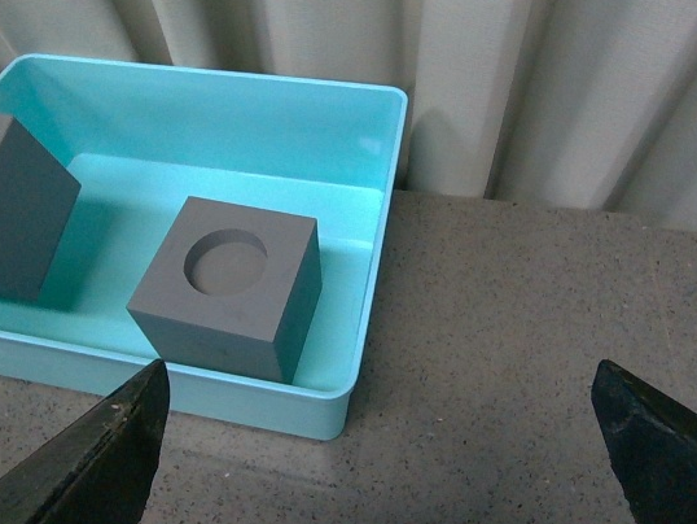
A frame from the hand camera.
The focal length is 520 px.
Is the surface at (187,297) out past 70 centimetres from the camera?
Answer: no
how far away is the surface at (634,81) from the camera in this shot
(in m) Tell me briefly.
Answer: From the lens, the surface at (634,81) is about 0.347 metres away.
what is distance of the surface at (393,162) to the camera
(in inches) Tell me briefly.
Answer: From the viewpoint of this photo, the surface at (393,162) is 12.9 inches away.
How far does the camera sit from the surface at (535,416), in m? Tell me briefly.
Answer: The surface at (535,416) lies at roughly 0.335 metres from the camera.
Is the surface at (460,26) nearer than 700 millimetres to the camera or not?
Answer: yes
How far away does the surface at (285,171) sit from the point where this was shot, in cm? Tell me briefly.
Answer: The surface at (285,171) is at a depth of 45.3 centimetres.
